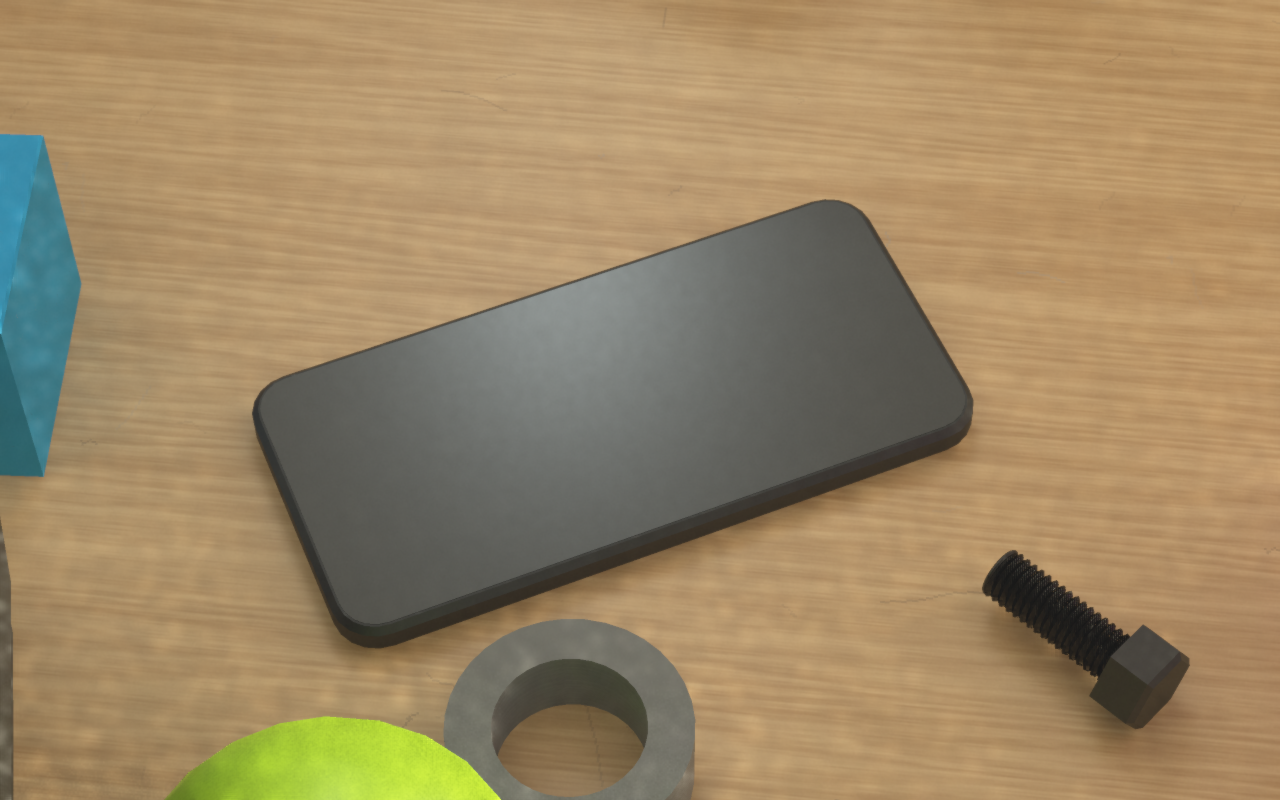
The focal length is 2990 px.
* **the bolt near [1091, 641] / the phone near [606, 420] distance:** 11.8 centimetres.
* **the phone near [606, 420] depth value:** 66.4 centimetres.
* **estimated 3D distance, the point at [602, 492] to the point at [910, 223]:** 10.9 centimetres.
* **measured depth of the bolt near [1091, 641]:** 62.5 centimetres.
